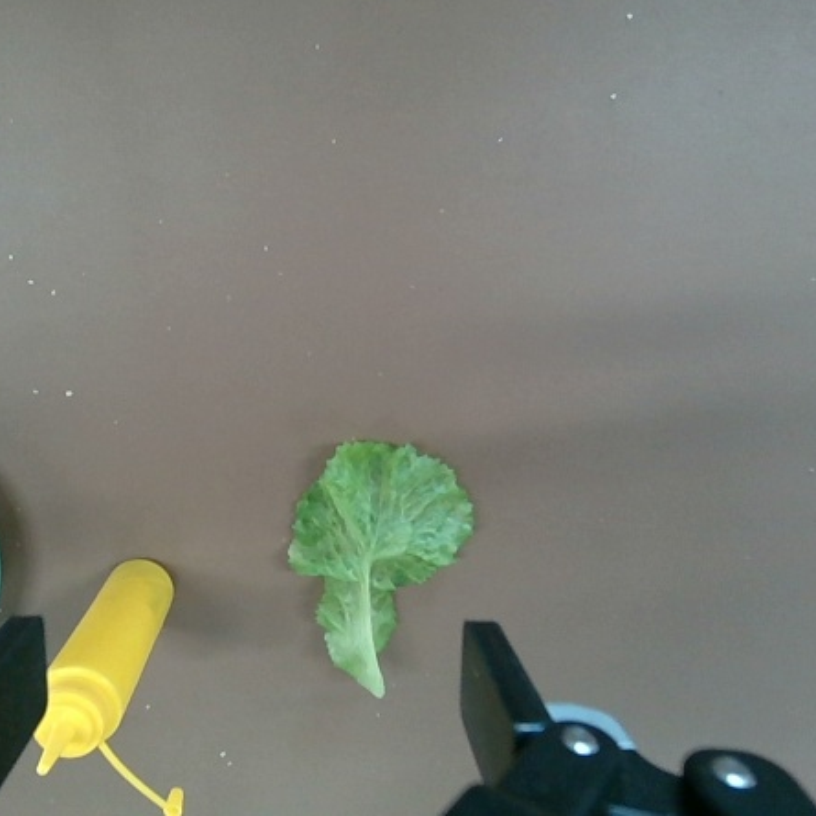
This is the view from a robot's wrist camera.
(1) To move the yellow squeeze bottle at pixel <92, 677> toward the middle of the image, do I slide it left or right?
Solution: Right.
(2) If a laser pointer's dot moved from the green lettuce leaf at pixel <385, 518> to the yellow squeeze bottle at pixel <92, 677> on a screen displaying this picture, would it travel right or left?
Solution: Left.
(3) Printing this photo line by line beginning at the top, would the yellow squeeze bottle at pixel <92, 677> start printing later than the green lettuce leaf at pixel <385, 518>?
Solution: Yes.
